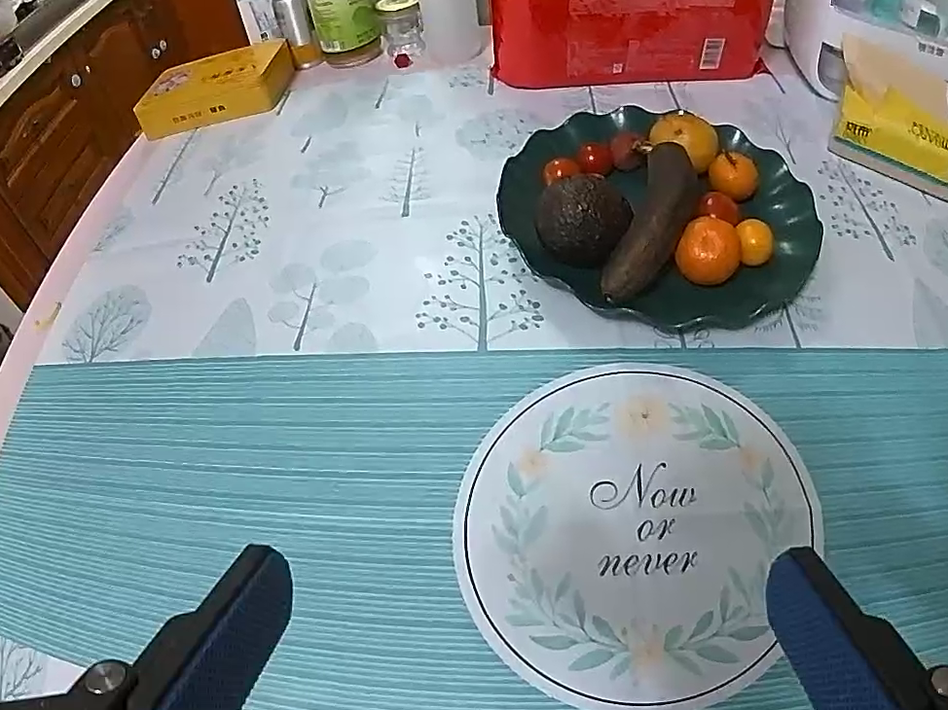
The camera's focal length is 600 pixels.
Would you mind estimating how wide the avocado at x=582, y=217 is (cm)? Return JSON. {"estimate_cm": 5.7}
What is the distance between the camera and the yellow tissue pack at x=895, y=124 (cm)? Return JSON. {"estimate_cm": 42.2}
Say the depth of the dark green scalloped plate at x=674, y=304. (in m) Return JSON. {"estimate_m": 0.377}
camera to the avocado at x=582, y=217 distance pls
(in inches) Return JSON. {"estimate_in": 14.1}
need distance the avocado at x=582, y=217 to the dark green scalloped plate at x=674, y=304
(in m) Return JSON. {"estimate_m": 0.082}
